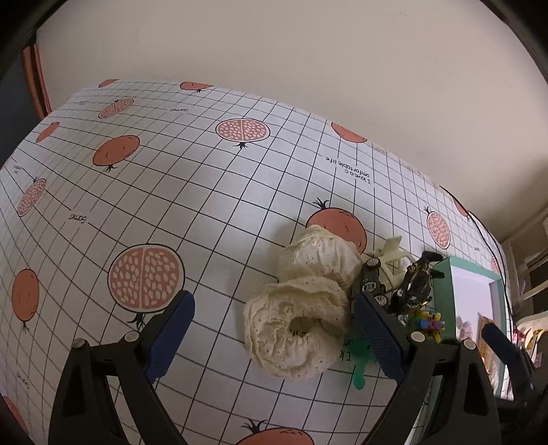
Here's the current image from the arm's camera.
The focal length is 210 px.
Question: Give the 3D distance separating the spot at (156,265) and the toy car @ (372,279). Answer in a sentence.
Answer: That's roughly 17.1cm.

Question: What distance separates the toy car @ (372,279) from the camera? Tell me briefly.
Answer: 14.3cm from the camera.

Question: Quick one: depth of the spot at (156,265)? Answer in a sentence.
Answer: The spot at (156,265) sits about 15.2cm away.

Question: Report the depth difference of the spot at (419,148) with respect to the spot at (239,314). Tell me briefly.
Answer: by 18.6cm

